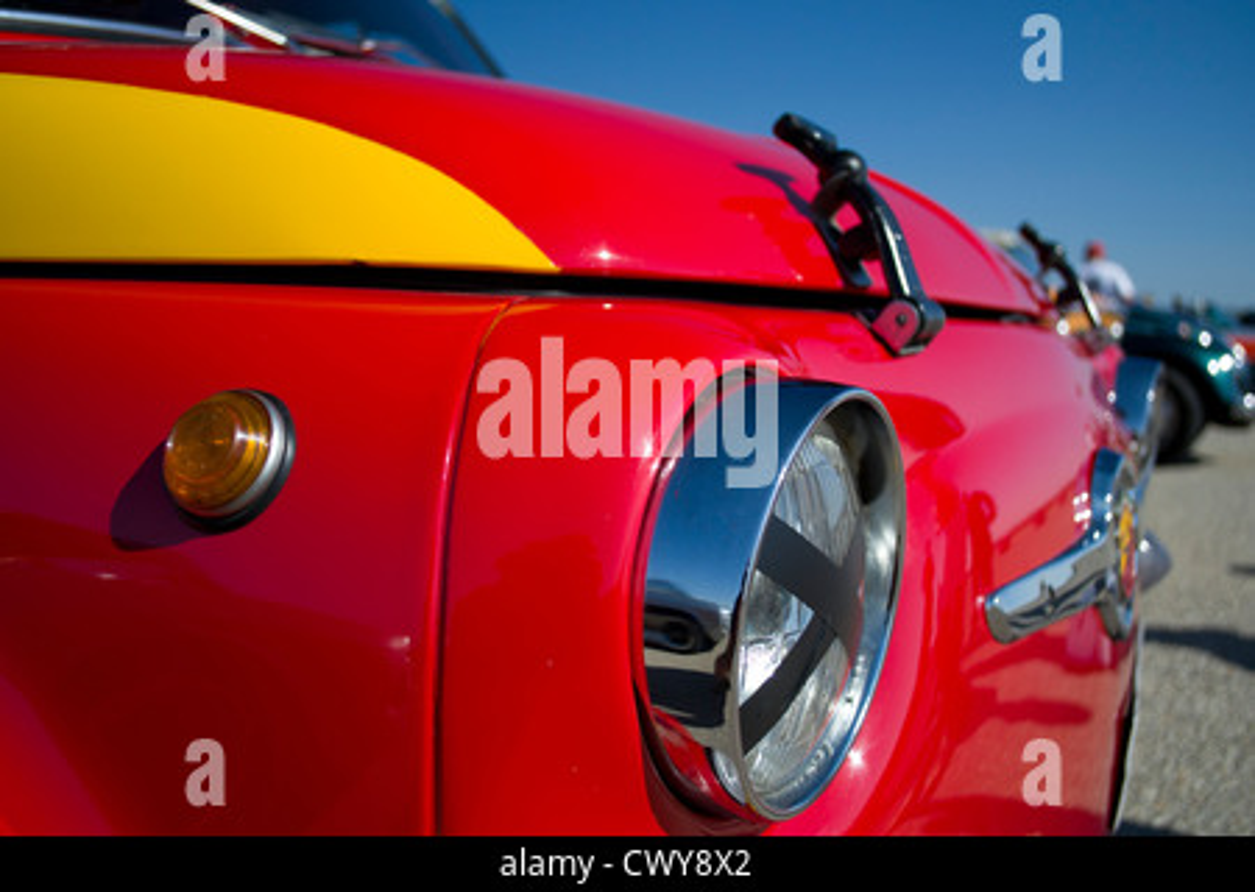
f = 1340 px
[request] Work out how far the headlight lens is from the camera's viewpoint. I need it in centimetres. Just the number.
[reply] 52.9
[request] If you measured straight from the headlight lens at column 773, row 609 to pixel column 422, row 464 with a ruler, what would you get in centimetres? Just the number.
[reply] 15.2
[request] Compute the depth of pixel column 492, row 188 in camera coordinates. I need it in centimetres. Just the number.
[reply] 54.3
